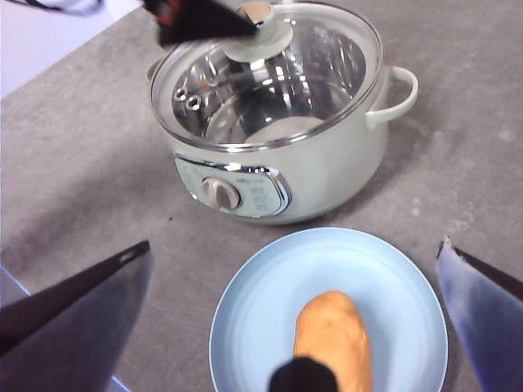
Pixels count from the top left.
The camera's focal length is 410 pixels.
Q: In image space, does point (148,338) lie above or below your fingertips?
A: Point (148,338) appears below the fingertips in the picture.
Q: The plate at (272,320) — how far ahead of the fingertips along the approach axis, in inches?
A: 7.5 in ahead.
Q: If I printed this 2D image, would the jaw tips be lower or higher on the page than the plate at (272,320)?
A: In the 2D image, the jaw tips appear higher than the plate at (272,320).
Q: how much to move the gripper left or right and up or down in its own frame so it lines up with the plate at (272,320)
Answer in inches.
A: It's 0.9 in to the left and 7.6 in down in the gripper's frame.
